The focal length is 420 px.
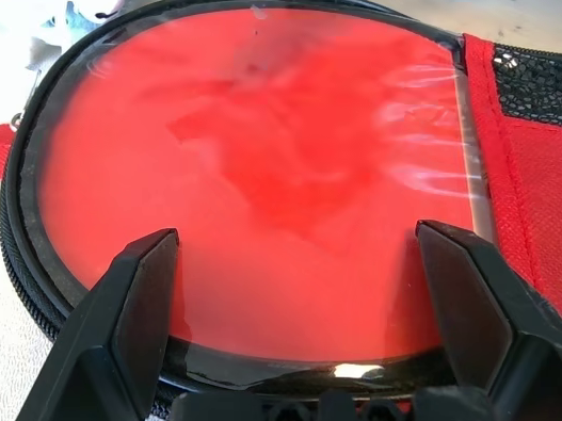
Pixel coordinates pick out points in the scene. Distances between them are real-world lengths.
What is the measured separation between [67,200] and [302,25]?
118 mm

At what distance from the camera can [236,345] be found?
4.13 inches

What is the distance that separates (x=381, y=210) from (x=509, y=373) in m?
0.063

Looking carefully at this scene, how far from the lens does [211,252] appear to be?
11.9cm

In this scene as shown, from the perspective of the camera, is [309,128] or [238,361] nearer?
[238,361]

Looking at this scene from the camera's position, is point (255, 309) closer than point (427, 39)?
Yes

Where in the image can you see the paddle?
(245, 181)

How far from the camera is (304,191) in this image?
5.22 inches

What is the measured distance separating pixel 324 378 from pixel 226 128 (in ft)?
0.287

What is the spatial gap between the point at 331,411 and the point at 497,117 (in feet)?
0.429

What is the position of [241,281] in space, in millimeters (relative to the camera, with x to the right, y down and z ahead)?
(-11, 20, 115)

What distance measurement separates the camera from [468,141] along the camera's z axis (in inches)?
5.81

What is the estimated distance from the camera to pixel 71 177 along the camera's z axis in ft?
0.430

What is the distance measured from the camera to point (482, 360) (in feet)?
0.267

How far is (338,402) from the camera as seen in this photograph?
6.1 centimetres

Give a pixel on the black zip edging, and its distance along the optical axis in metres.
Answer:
(21, 257), 0.114 metres

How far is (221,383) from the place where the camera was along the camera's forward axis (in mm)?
100

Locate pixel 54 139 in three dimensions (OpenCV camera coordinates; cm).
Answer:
(-7.5, -2.4, 13.8)

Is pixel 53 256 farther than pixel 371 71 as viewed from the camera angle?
No
